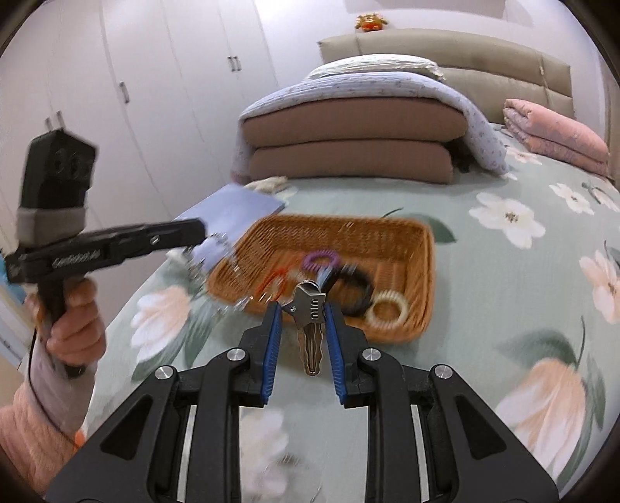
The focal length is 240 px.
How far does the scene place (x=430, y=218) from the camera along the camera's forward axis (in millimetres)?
428

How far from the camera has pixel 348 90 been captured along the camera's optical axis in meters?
0.500

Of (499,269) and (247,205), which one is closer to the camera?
(499,269)

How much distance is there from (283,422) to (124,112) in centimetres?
133.0

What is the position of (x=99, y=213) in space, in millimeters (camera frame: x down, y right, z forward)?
(-158, -932, 798)

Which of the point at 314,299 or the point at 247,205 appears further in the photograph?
the point at 247,205

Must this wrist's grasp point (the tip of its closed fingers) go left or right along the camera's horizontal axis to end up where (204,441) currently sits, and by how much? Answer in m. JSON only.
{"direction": "left", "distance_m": 0.026}

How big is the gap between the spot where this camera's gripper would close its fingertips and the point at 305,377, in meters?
0.167

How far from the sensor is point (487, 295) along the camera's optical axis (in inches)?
10.33

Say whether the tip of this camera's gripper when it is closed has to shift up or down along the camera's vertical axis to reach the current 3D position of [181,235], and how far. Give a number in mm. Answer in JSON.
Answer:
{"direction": "up", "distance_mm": 46}

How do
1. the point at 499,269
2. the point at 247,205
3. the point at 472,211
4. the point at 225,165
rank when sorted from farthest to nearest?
the point at 225,165 → the point at 247,205 → the point at 472,211 → the point at 499,269

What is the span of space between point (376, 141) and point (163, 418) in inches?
25.45

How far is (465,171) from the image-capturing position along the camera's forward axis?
21.95 inches

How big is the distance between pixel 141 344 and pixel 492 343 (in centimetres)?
53.5

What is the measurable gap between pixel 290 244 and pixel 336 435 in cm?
31.2

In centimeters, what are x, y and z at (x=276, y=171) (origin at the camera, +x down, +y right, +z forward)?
(-23.3, -7.7, 70.4)

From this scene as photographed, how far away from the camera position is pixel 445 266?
12.82 inches

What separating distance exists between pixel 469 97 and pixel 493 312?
1.475 meters

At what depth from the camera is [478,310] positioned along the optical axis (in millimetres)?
251

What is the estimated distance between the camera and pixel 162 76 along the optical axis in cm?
88.8

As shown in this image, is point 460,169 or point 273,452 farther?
point 460,169

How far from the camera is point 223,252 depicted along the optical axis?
1.484 feet

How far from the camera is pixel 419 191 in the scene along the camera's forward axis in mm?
514

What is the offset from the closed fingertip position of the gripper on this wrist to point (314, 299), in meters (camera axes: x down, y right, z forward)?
(-0.010, 0.005, -0.007)

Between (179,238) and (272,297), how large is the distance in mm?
187

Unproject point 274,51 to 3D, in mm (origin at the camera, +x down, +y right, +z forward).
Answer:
(-1692, -233, 1534)

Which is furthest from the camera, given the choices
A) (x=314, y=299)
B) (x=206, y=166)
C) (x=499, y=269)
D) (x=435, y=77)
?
(x=206, y=166)
